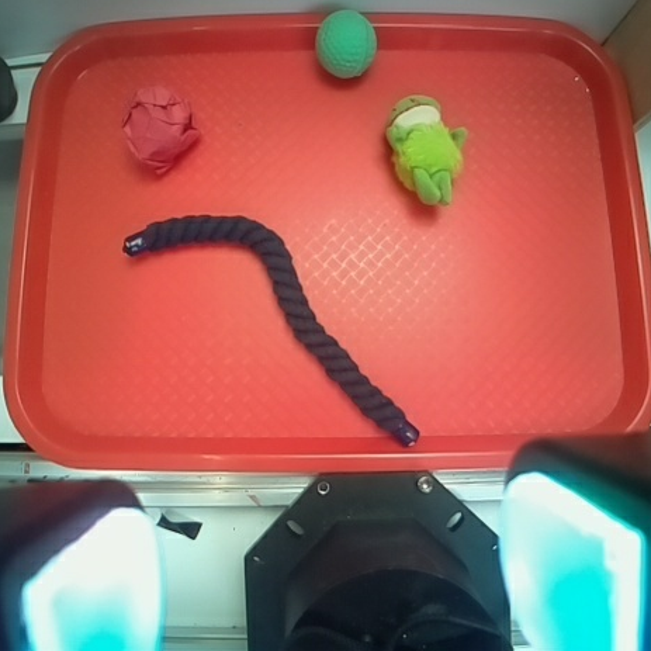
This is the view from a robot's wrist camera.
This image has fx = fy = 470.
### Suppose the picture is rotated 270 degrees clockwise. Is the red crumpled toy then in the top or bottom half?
Bottom.

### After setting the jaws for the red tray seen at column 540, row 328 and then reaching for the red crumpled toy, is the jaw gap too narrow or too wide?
Too wide.

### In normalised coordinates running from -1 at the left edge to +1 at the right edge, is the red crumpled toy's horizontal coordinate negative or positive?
Negative.

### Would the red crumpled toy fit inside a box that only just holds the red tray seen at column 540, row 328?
Yes.

